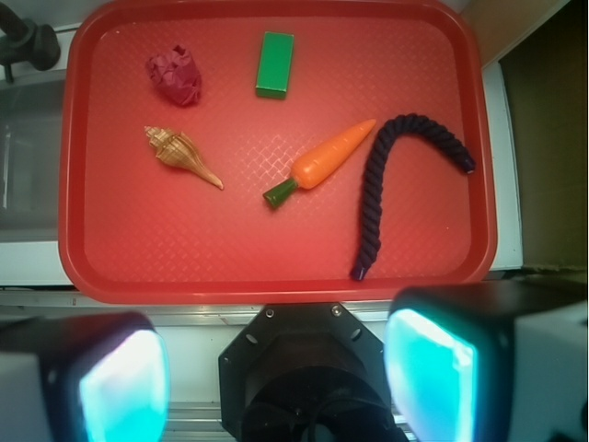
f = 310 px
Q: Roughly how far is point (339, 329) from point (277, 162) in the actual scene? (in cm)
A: They're about 16.1 cm apart.
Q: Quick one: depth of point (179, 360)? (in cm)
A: That's 27.8 cm.
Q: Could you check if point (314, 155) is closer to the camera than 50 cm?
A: Yes
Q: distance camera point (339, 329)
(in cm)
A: Around 26.5 cm.
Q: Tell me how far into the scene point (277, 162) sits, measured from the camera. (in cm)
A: I'd say 28.6 cm.
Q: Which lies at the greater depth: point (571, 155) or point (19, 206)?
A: Point (19, 206) is the more distant one.
